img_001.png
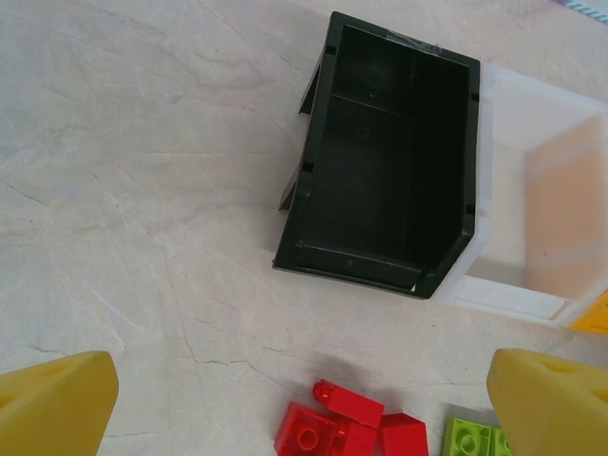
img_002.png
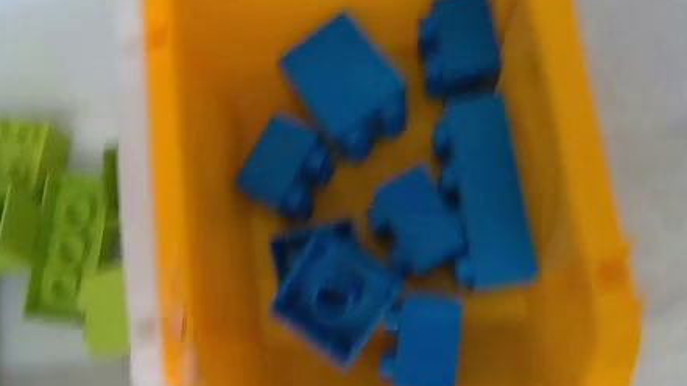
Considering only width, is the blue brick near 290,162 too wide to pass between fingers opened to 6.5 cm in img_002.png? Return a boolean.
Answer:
false
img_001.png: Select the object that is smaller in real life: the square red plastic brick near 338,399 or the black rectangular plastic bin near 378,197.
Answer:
the square red plastic brick
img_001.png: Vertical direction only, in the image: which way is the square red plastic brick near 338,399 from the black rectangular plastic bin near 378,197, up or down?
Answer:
down
